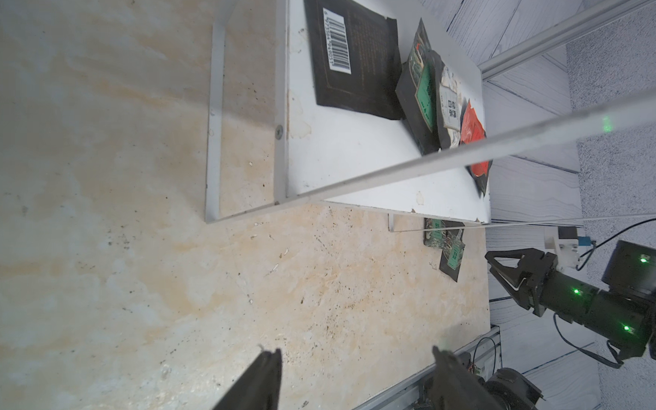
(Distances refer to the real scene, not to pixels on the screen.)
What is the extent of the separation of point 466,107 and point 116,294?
0.376m

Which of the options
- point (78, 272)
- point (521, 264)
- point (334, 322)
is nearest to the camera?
point (78, 272)

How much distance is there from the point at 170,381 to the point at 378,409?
0.979ft

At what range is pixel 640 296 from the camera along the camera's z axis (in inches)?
10.75

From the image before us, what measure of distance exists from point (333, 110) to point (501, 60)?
809mm

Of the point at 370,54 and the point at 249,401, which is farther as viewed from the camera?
the point at 370,54

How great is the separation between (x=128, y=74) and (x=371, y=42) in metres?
0.212

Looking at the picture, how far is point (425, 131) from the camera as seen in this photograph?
0.209 meters

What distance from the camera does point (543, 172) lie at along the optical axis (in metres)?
0.636

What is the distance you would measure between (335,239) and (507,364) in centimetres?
70.1

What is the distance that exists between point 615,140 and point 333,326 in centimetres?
75.2

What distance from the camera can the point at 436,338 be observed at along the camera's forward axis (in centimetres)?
48.5

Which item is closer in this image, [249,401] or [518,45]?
[249,401]

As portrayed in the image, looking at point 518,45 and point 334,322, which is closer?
point 334,322

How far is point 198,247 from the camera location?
25.5cm

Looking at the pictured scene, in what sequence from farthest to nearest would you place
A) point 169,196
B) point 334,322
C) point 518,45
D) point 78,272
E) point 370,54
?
point 518,45 → point 334,322 → point 169,196 → point 78,272 → point 370,54

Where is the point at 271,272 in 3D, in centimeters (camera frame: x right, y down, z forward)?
(-6.4, 7.5, 29.5)

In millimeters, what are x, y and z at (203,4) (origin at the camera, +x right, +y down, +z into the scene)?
(-129, -196, 285)

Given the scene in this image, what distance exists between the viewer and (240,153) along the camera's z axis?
0.291m

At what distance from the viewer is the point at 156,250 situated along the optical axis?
23.5 centimetres

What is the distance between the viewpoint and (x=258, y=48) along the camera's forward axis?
1.044 feet

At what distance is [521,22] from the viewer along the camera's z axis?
620 mm

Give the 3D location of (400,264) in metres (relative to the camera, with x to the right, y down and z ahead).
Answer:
(0.132, 0.102, 0.440)
